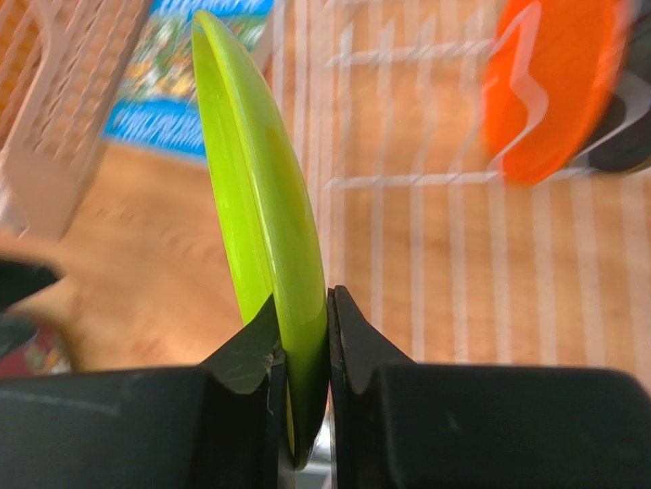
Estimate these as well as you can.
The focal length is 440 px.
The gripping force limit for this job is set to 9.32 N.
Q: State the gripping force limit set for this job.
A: The gripping force limit is 9.32 N.
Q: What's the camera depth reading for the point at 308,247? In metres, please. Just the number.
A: 0.099
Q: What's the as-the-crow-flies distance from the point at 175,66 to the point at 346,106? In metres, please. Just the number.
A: 0.167
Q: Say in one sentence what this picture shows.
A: It shows a close-up view of a robot gripper handling a green dish near a white wire dish rack on a wooden surface.
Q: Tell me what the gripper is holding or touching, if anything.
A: The gripper is holding a bright green plate or shallow dish by its edge.
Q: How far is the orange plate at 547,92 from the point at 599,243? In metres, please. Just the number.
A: 0.137
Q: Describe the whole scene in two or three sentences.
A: A dark two-fingered gripper holds a bright green plate edge-on above a wooden surface. A white wire rack stands to the right, with an orange plate and a dark plate in it. At the upper left are a pinkish perforated plastic basket and a blue packet with a picture on it.
